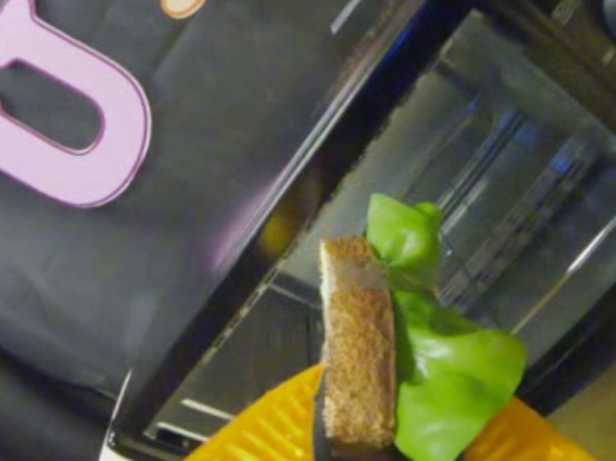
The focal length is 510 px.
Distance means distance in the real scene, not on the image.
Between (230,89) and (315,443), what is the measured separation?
1.947 ft

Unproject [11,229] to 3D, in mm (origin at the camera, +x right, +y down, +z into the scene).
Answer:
(-481, 16, 730)

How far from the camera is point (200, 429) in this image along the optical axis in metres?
0.229

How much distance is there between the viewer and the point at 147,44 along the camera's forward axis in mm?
589

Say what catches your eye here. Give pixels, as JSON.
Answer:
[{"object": "black toaster oven", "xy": [535, 111]}]

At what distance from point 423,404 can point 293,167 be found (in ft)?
0.286

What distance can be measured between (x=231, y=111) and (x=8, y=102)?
339 millimetres

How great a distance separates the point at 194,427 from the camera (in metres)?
0.227

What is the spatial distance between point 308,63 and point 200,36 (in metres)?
0.143

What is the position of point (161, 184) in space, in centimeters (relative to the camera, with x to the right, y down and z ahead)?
(-20.6, -6.8, 69.3)

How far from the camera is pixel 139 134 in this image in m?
0.654

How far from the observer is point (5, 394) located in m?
0.777

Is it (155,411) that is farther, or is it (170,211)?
(170,211)

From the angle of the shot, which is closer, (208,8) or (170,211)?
(208,8)

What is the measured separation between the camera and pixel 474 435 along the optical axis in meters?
0.090

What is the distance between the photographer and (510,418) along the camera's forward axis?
10.1 centimetres

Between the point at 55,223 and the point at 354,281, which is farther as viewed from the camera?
the point at 55,223

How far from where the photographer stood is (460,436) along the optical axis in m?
0.090
